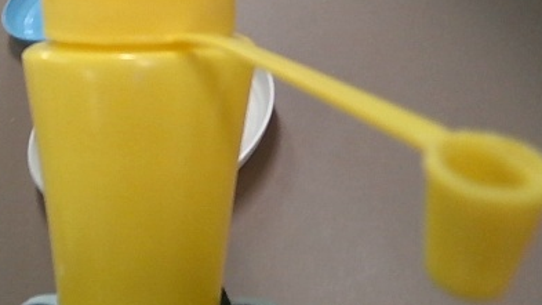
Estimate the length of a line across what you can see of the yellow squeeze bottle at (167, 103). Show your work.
Physical size ~ 3.9 cm
Endpoints: (35, 121), (247, 93)
Size in the image = sqrt((247 - 35)**2 + (121 - 93)**2) = 214 px
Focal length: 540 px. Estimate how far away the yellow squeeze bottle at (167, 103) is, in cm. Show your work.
Depth = focal length * physical size / size in the image = 540 * 3.9 / 214 = 9.8 cm
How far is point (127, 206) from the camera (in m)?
0.10
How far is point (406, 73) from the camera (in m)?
0.42
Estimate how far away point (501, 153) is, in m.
0.08
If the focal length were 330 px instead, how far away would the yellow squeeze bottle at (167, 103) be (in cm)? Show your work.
Depth = focal length * physical size / size in the image = 330 * 3.9 / 214 = 6.0 cm
